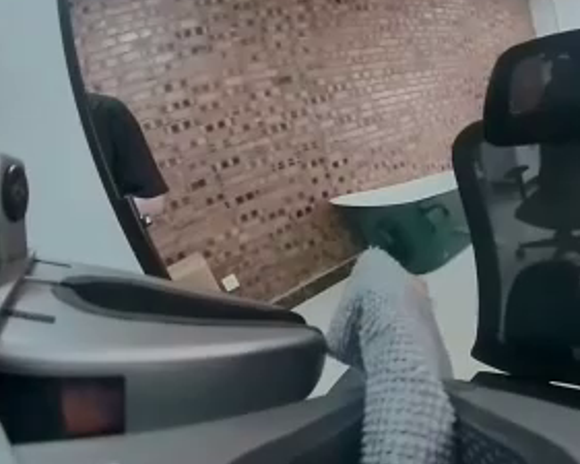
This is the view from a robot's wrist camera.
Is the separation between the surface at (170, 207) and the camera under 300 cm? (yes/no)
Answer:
yes
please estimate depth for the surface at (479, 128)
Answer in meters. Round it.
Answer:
approx. 0.44 m
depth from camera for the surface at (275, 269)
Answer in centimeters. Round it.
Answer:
approx. 212 cm
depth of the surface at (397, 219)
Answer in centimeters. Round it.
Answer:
approx. 174 cm
